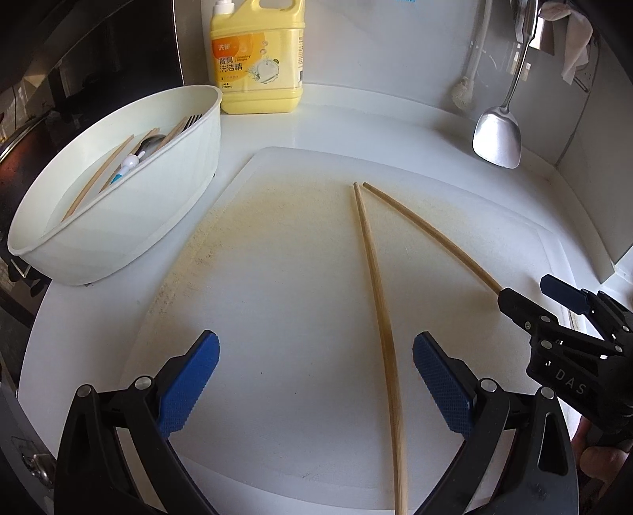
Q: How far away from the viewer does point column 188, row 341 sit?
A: about 12.1 centimetres
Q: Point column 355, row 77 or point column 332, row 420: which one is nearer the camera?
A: point column 332, row 420
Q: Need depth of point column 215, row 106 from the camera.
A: about 15.5 centimetres
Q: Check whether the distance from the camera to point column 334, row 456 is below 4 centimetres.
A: nope
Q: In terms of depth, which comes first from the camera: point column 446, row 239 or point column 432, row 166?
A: point column 446, row 239
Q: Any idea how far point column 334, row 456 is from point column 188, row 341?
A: about 10.0 centimetres
